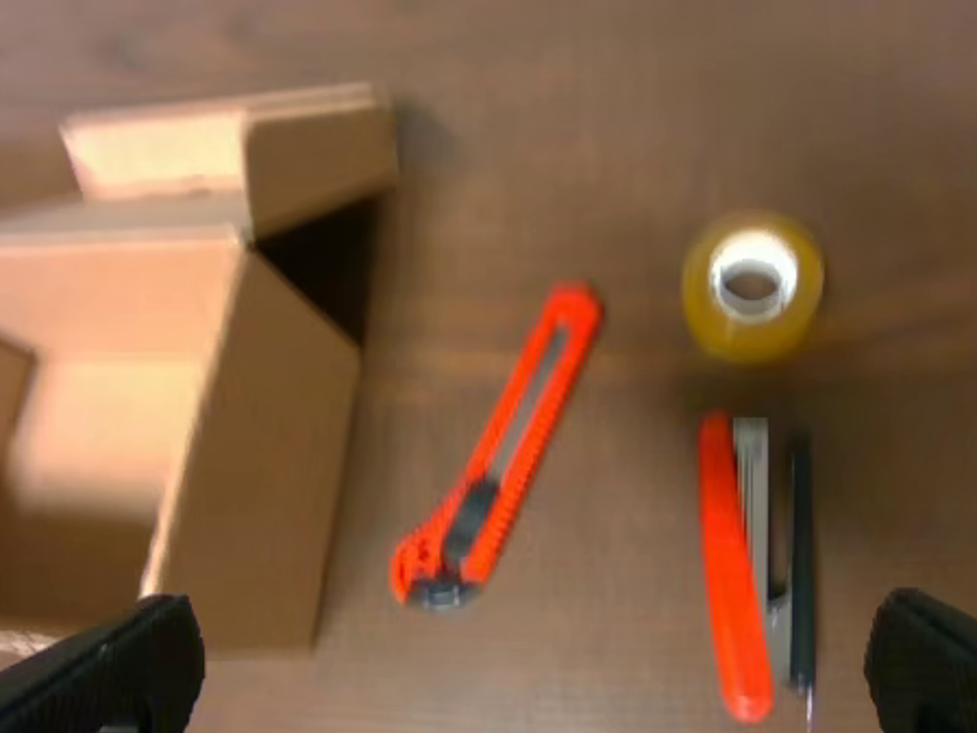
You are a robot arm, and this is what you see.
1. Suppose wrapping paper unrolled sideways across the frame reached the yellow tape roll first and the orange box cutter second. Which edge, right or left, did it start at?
right
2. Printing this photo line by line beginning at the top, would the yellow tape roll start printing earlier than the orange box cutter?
yes
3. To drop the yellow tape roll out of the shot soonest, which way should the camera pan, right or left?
left
